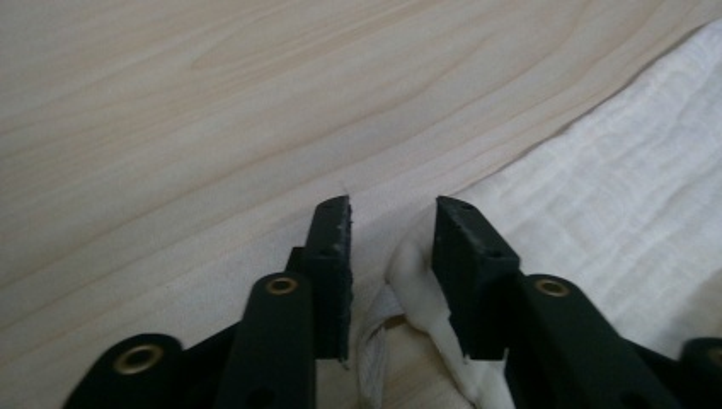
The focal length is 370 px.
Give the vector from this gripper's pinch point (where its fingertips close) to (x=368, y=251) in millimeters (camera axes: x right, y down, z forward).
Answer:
(-7, 7, 2)

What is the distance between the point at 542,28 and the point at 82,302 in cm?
19.4

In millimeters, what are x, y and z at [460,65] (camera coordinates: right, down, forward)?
(39, -55, 145)

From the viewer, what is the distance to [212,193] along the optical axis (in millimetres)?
122

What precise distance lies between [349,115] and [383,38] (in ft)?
0.131

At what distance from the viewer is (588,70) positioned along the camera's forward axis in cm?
14.5

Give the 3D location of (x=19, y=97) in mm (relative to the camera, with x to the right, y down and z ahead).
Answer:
(-127, -40, 136)

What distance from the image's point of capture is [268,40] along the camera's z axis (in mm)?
149

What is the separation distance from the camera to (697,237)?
118 millimetres

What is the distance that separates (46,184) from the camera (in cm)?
12.3

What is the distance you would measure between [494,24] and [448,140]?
62 millimetres

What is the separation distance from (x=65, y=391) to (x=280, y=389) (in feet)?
0.303

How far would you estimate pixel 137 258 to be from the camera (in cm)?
11.4

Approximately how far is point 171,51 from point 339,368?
0.439 feet

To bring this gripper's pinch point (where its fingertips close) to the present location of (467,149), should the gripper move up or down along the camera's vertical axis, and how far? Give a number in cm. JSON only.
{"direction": "up", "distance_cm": 2.7}

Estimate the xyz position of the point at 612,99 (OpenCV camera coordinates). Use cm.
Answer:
(9.5, -4.0, 13.9)

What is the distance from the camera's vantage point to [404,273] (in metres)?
0.111

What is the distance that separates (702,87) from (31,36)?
264 mm

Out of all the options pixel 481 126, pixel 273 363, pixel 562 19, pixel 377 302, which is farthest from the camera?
pixel 562 19

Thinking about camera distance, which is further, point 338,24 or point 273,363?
point 338,24

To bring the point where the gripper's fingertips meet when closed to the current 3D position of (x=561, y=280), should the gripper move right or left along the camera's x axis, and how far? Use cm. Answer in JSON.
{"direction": "right", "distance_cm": 2.9}

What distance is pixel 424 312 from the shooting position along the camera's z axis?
10.7 cm

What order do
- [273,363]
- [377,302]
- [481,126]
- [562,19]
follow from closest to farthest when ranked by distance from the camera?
[273,363] < [377,302] < [481,126] < [562,19]

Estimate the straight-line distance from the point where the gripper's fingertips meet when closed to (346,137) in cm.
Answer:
3.9

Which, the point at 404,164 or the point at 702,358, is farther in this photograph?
the point at 404,164

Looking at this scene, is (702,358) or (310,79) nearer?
(702,358)

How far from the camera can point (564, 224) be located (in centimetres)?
12.0
